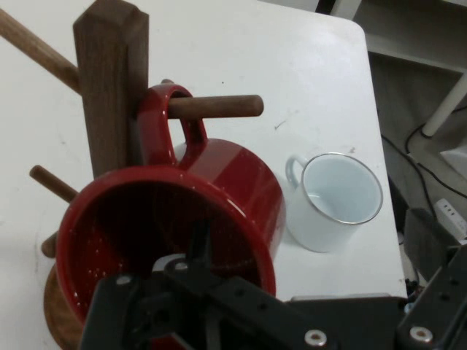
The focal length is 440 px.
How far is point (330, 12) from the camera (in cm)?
125.4
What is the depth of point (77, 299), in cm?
20.0
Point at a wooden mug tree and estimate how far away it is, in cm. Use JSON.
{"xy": [111, 30], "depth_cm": 16.5}
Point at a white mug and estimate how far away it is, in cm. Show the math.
Position in the image: (338, 195)
Edges: (333, 153), (335, 248)
Span in the image = sqrt((335 - 333)**2 + (248 - 153)**2) = 95 px
True span ~ 10.1 cm
Distance from the camera = focal length * true span / span in the image = 440 * 10.1 / 95 = 46.8 cm
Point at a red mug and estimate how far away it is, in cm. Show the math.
Position in the image: (132, 218)
Edges: (66, 211), (276, 180)
Span in the image = sqrt((276 - 66)**2 + (211 - 180)**2) = 212 px
True span ~ 10.4 cm
Distance from the camera = focal length * true span / span in the image = 440 * 10.4 / 212 = 21.6 cm
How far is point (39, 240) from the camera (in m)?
0.42
